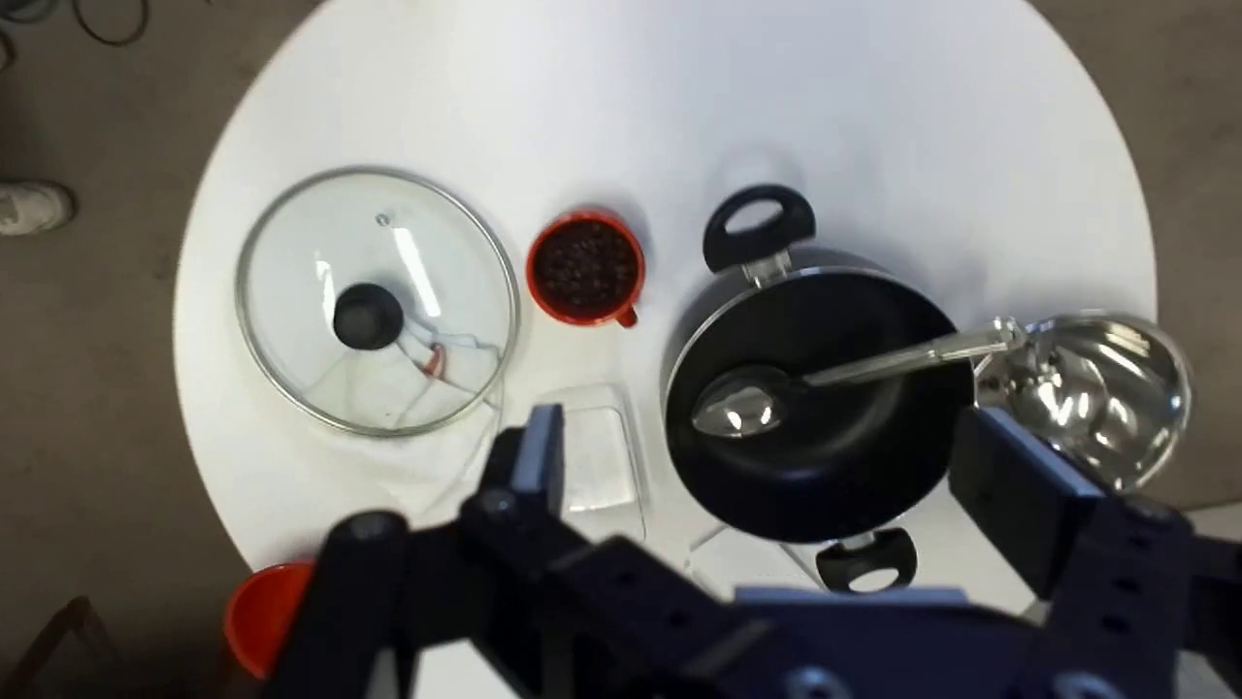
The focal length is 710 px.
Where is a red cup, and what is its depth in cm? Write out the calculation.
Position in the image: (618, 312)
Opposite edges: (526, 266), (644, 268)
Span in pixels = √((644 - 526)² + (268 - 266)²) = 118 px
True span ≈ 9.5 cm
Depth = focal length · true span / span in pixels = 710 · 9.5 / 118 = 57.2 cm
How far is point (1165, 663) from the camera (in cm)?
7.9
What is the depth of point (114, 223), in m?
1.499
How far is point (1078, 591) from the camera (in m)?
0.092
